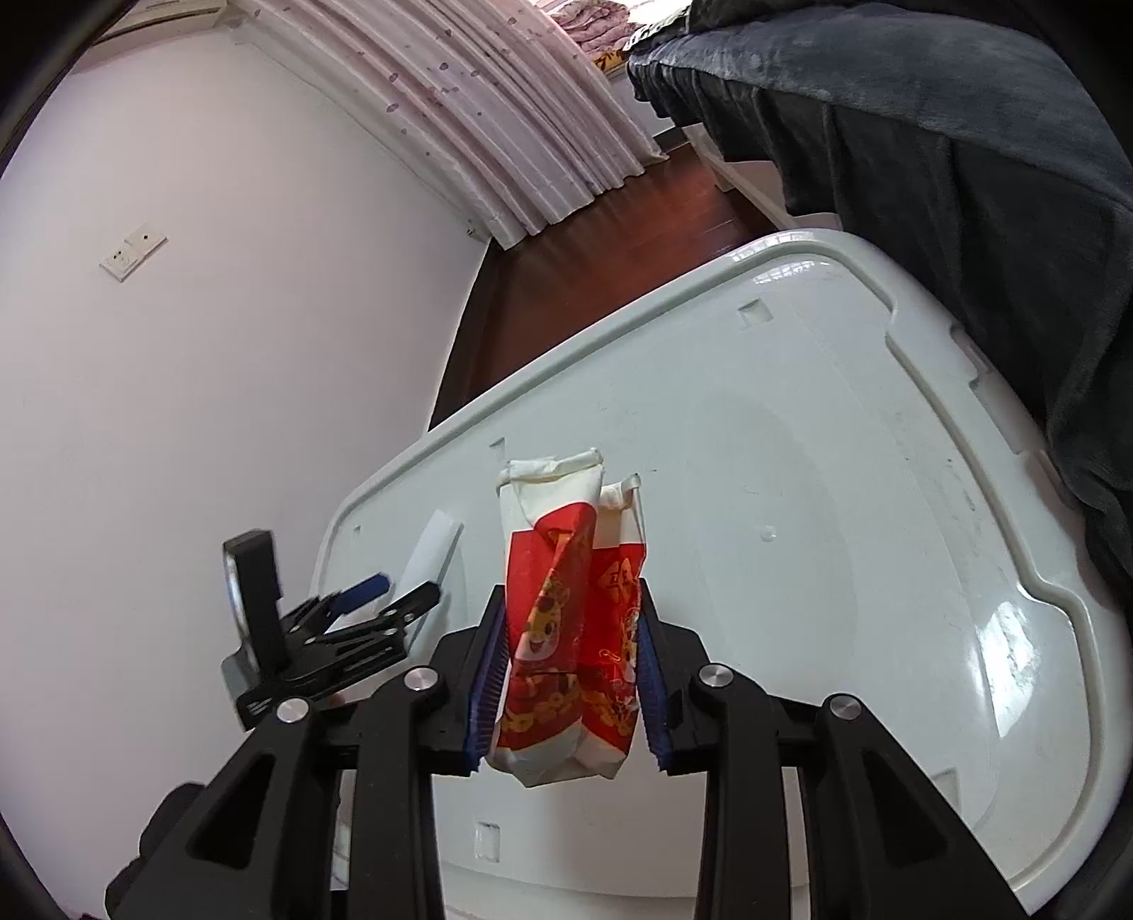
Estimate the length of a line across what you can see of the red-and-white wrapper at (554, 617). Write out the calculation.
Actual size ≈ 3.1 cm
Endpoints: (506, 616), (637, 620)
Size in the image = √((637 − 506)² + (620 − 616)²) = 131 px
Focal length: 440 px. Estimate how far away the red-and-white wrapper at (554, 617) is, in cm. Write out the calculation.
Distance from the camera = focal length × actual size / size in the image = 440 × 3.1 / 131 = 10.4 cm
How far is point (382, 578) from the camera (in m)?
0.349
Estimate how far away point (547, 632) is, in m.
0.091
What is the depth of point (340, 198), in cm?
100.5
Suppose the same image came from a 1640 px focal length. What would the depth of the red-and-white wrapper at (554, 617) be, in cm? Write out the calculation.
Distance from the camera = focal length × actual size / size in the image = 1640 × 3.1 / 131 = 38.8 cm
